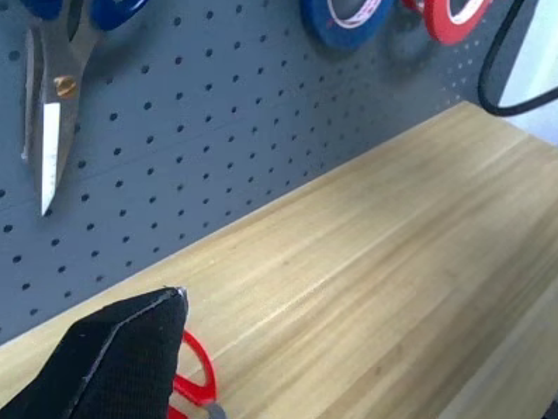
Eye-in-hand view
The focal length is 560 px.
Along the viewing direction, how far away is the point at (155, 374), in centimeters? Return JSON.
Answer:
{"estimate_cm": 8.7}
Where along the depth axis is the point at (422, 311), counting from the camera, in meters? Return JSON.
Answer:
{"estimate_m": 0.423}
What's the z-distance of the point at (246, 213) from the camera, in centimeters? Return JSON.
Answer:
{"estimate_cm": 49.2}
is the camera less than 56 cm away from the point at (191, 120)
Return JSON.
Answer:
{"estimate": true}
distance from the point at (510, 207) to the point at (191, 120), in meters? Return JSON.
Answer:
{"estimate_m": 0.339}
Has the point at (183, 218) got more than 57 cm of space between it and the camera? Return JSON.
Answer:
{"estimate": false}
